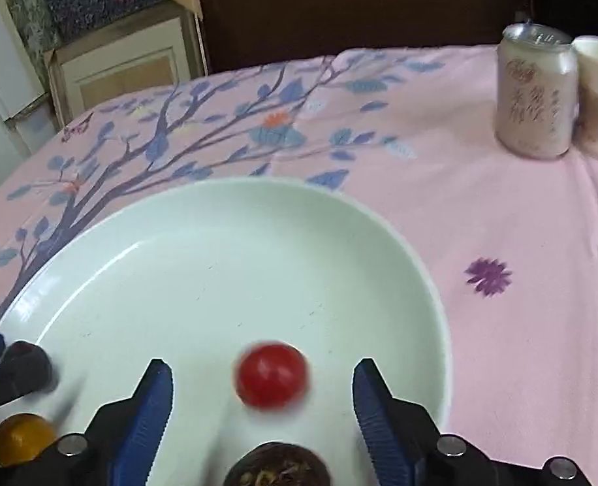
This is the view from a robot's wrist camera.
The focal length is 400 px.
**Question:** distance camera the blurred red fruit located at <270, 377>
**Answer:** ~15 cm

**Question:** Give the 3D distance separating the blurred red fruit located at <270, 377> and the plate located at <197, 239>.
**Answer:** ~13 cm

**Question:** Quick one: point <487, 162> nearer the lens than point <213, 46>?
**Answer:** yes

**Question:** Depth estimate for the plate located at <197, 239>, please.
**Answer:** ~25 cm

**Question:** Measured from the camera, is point <566, 225> farther than point <151, 161>?
**Answer:** no

